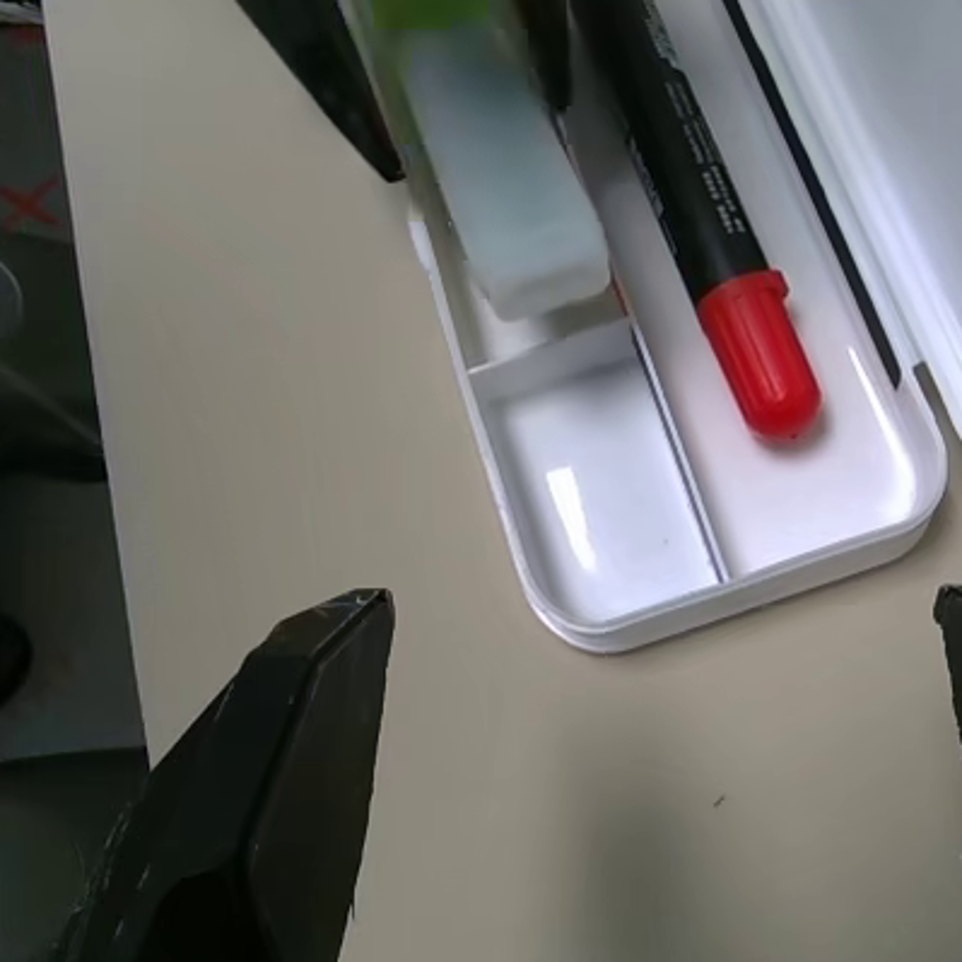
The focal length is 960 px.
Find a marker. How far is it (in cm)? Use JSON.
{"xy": [736, 290], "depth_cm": 19.1}
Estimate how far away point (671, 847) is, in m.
0.181
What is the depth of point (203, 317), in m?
0.225
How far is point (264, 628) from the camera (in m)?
0.203
